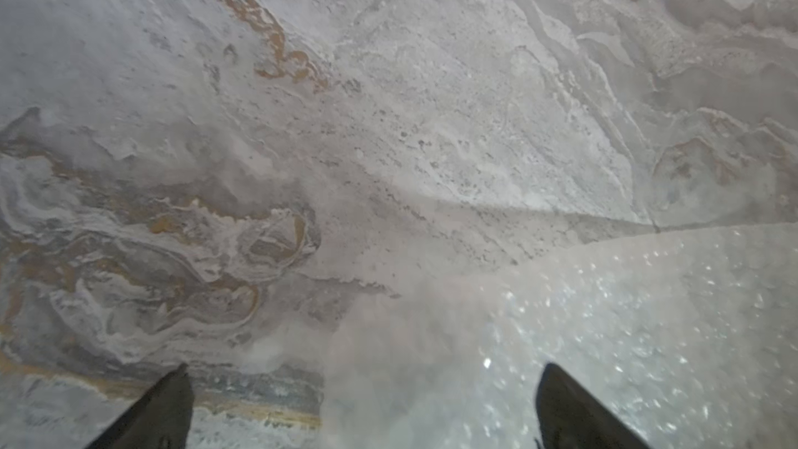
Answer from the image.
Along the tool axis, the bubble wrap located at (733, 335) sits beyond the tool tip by 68 millimeters.
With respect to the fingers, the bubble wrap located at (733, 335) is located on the right.
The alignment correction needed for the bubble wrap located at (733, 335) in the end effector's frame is 185 millimeters to the right and 65 millimeters down.
